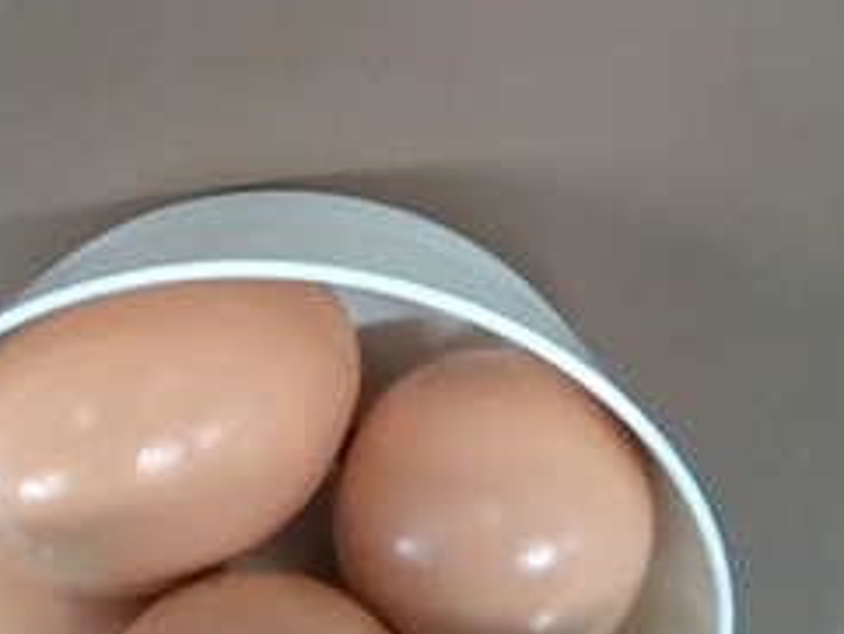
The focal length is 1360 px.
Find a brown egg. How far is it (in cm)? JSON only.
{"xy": [495, 513], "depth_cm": 16.8}
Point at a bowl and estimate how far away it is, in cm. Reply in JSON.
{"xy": [418, 285], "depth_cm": 15.7}
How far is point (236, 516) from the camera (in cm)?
16.7
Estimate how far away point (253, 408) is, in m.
0.17
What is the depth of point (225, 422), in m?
0.16
